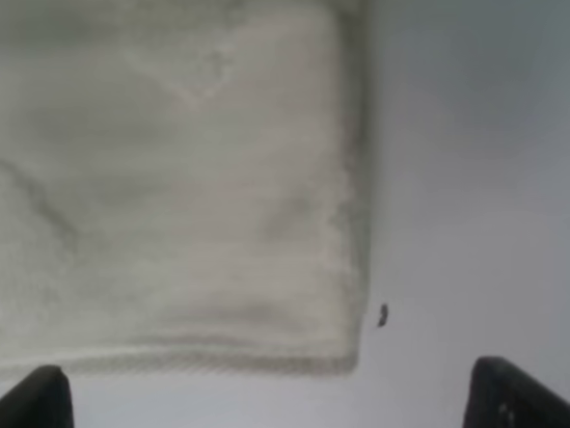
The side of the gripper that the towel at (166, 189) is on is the left.
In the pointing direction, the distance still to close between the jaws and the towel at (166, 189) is 4.0 centimeters.
